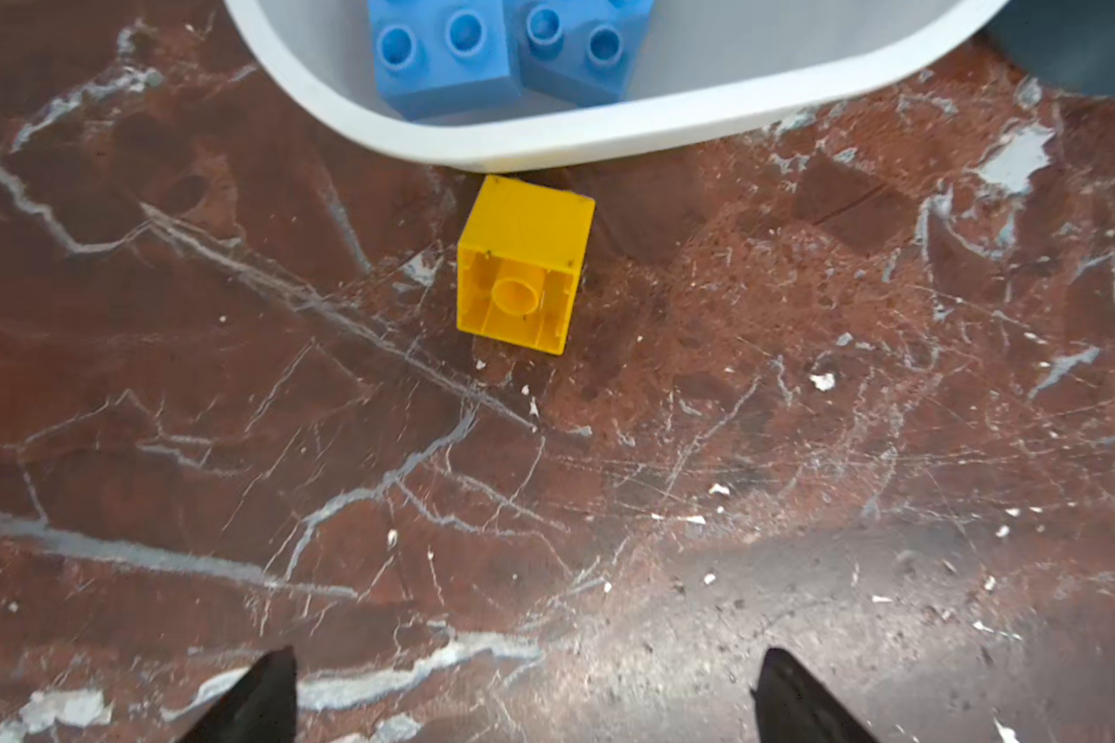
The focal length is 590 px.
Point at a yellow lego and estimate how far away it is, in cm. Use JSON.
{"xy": [531, 225], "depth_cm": 15.4}
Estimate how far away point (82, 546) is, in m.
0.19
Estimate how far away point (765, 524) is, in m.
0.17
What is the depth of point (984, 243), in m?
0.17
